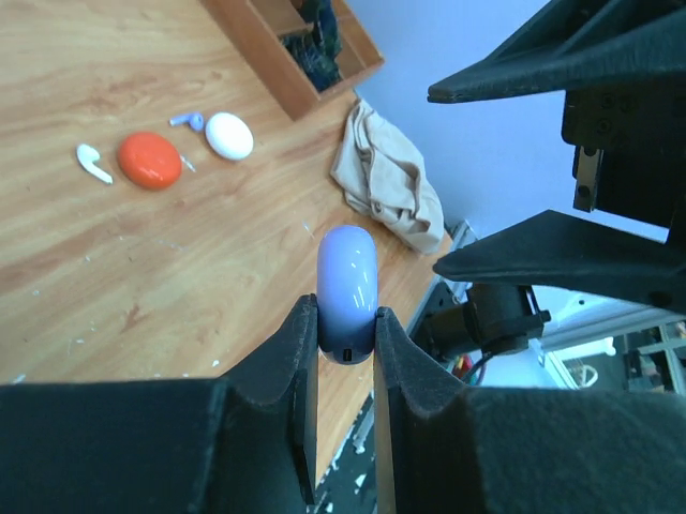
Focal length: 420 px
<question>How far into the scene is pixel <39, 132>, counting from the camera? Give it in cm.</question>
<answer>In camera coordinates, pixel <39, 132> has a depth of 30.0 cm.</answer>
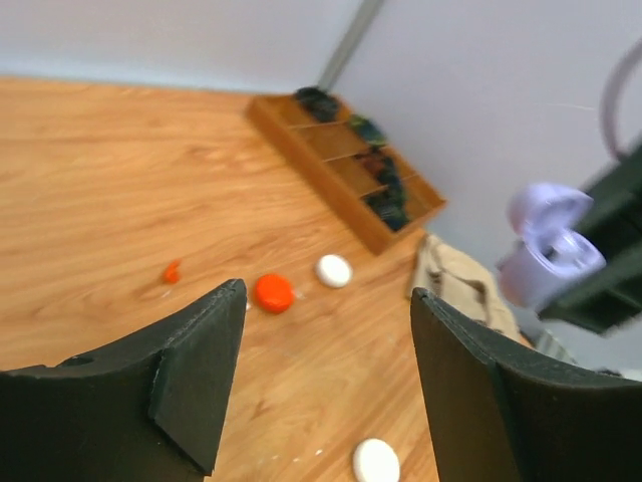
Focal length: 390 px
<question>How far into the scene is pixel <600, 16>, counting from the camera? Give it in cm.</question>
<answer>In camera coordinates, pixel <600, 16> has a depth of 61.7 cm.</answer>
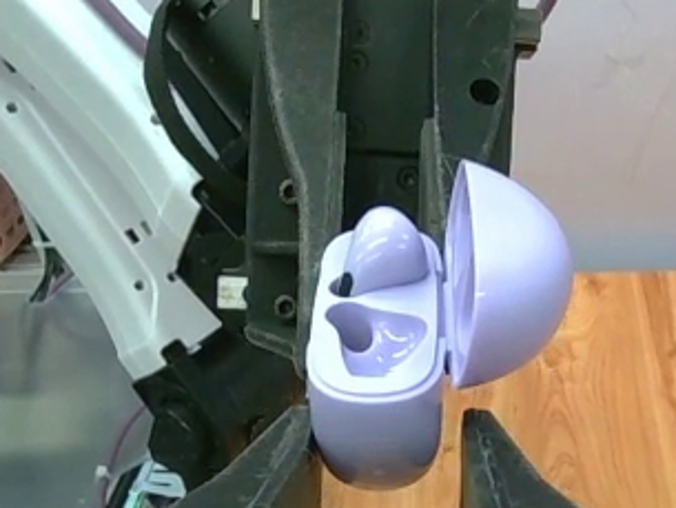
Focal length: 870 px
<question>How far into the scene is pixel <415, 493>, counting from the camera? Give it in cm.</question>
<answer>In camera coordinates, pixel <415, 493> has a depth of 56.5 cm.</answer>
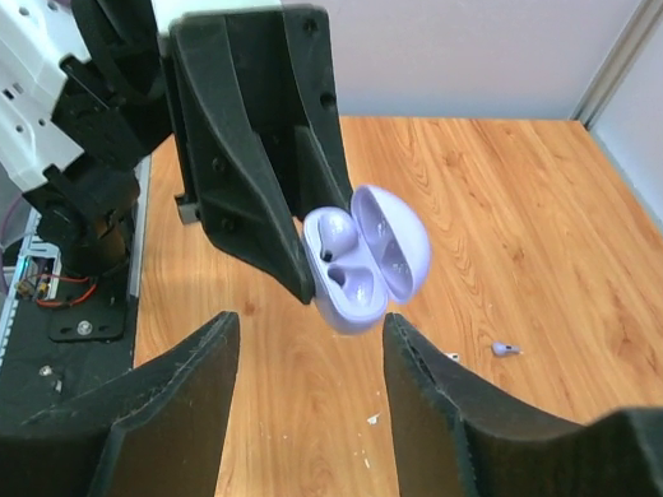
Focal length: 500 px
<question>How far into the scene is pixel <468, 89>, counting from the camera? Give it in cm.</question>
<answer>In camera coordinates, pixel <468, 89> has a depth of 81.8 cm.</answer>
